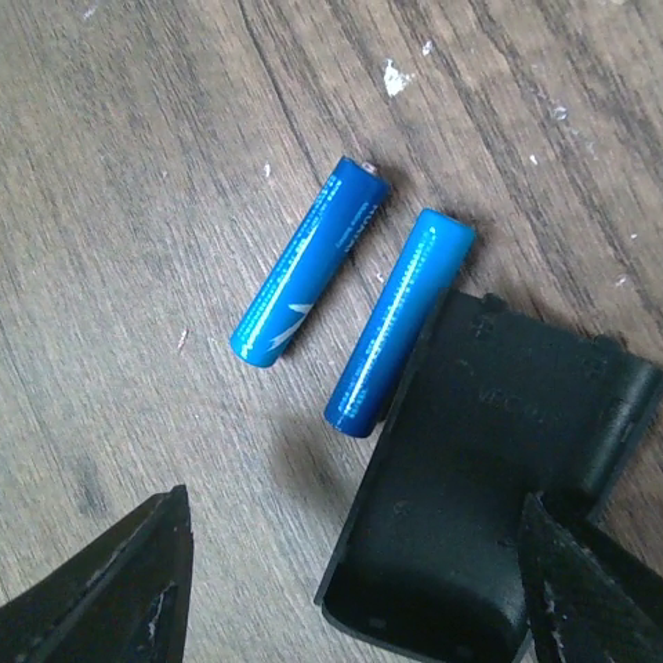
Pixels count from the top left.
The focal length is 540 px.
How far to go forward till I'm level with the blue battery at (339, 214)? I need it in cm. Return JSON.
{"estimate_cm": 2.3}
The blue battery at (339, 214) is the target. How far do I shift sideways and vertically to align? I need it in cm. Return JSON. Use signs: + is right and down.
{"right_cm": -0.7, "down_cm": -5.0}
